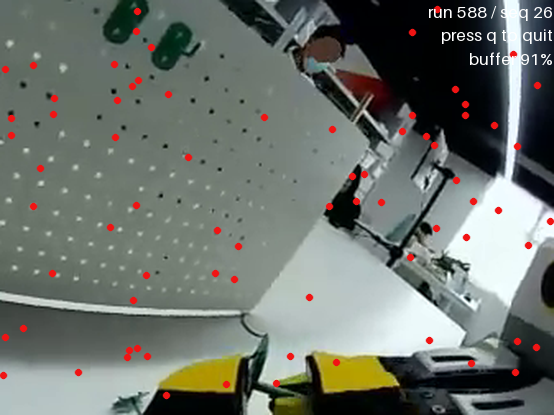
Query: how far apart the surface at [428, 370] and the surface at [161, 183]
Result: About 302 millimeters.
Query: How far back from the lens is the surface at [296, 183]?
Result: Roughly 490 millimeters from the viewpoint.
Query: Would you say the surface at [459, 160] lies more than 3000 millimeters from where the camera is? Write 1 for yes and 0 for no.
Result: 1
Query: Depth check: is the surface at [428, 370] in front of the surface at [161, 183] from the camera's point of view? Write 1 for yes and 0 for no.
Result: 1
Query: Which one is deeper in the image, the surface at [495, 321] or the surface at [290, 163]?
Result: The surface at [495, 321] lies farther out.
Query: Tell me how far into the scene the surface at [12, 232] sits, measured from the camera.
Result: Roughly 263 millimeters from the viewpoint.
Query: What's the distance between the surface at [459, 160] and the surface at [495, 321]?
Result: Looks like 2613 millimeters.
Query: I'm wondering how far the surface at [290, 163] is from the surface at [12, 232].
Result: 343 millimeters or so.
